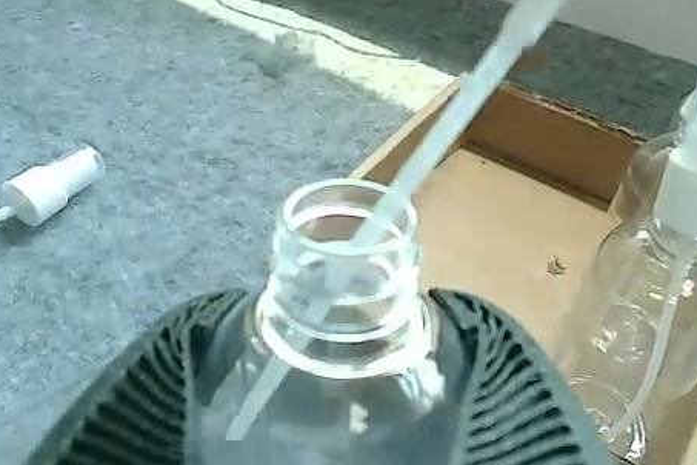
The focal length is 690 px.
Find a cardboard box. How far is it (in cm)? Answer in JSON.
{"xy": [514, 222], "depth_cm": 32.6}
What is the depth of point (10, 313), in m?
0.27
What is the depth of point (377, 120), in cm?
38.3
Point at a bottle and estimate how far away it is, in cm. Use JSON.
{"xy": [343, 453], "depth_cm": 9.7}
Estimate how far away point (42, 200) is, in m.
0.30
